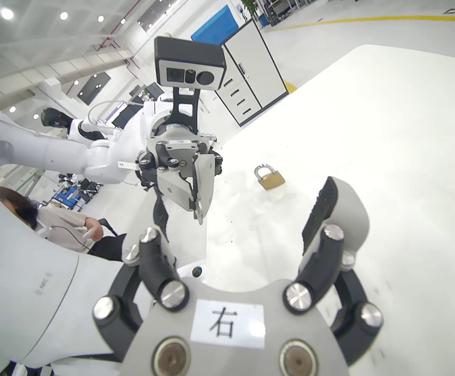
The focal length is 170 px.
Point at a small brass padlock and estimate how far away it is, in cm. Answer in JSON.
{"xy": [274, 179], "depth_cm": 33.1}
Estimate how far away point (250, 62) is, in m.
1.948
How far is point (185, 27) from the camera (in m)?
5.113
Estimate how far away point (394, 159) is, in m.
0.232
